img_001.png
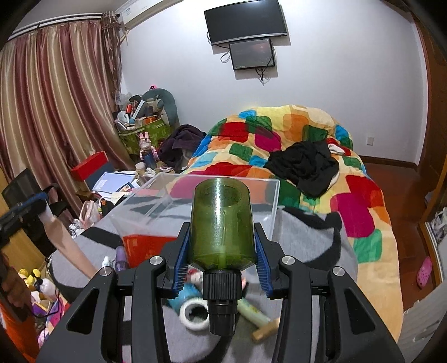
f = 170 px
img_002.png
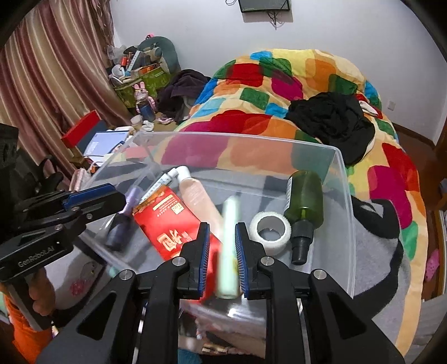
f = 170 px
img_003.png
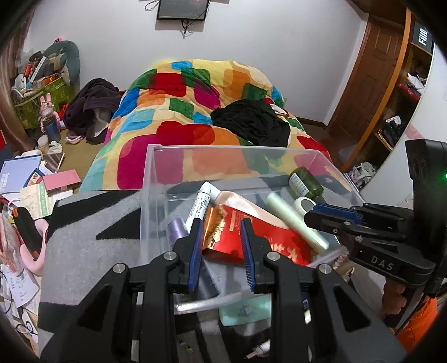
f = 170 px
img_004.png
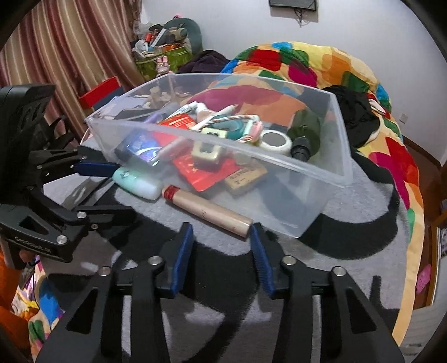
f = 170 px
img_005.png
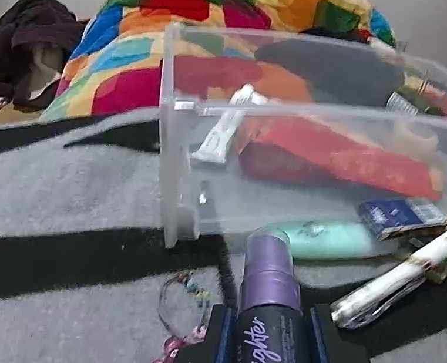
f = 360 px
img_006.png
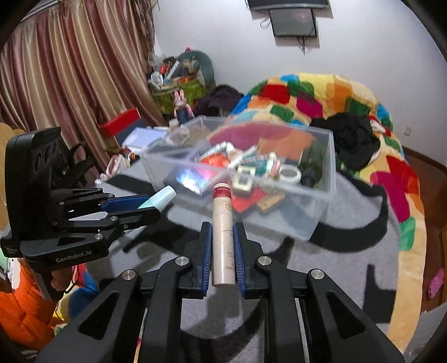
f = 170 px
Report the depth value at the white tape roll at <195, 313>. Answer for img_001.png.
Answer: 16.8 cm
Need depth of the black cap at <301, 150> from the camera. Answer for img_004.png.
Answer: 14.9 cm
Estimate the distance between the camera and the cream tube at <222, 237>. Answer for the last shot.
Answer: 10.9 cm
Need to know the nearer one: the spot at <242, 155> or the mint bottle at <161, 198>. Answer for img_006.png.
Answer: the mint bottle at <161, 198>
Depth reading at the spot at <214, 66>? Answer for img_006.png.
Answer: 160.0 cm
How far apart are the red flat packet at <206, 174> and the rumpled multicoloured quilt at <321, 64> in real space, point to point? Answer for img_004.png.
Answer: 79.4 cm
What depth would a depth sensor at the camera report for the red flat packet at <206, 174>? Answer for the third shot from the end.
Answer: 11.8 cm
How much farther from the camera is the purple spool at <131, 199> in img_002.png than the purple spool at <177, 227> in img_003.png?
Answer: 4.2 cm
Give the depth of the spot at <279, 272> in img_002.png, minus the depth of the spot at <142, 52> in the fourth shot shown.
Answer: -124.9 cm
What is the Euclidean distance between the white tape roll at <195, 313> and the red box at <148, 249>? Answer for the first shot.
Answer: 10.4 cm
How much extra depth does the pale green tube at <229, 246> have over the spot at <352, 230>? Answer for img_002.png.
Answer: 5.1 cm
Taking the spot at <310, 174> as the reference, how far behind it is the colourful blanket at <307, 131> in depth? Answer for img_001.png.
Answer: 16.3 cm
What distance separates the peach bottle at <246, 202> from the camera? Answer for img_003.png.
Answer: 21.0 cm
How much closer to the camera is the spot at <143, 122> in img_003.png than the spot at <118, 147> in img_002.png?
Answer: 22.8 cm
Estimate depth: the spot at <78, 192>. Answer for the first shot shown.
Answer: 99.0 cm
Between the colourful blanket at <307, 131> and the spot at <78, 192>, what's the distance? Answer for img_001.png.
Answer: 157.1 cm
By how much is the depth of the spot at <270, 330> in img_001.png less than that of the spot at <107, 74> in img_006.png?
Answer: 110.8 cm
